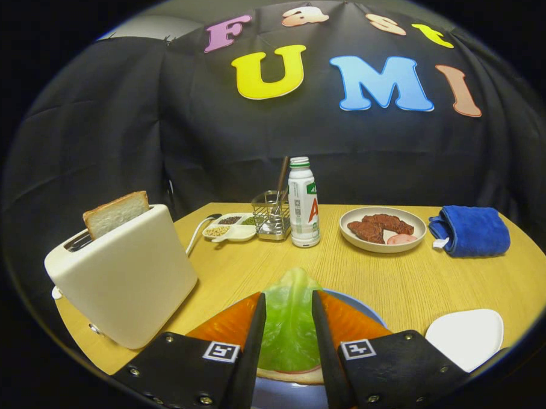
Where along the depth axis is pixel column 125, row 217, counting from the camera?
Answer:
8.1 inches.
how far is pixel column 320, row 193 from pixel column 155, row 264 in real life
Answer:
24.2 inches.
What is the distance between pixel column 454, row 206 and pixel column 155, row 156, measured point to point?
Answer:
48.2 inches.
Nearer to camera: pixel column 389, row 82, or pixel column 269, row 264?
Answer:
Pixel column 269, row 264.
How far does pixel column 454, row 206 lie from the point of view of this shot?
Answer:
12.2 inches.
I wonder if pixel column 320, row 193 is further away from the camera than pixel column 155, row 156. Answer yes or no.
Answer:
No.
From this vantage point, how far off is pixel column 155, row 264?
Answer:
8.6 inches.
